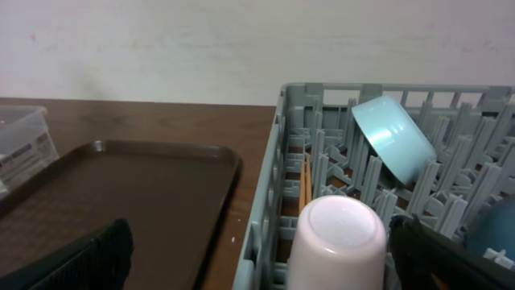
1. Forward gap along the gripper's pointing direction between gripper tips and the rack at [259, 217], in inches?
3.2 in.
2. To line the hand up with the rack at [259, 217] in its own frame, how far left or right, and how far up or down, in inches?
Right by 0.1 in, then down by 2.3 in.
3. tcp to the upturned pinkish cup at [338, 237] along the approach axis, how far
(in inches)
2.2 in.
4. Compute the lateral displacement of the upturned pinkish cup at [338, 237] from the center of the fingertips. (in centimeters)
Right by 5.3 cm.
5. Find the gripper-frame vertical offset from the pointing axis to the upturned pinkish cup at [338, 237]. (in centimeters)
Down by 5.2 cm.
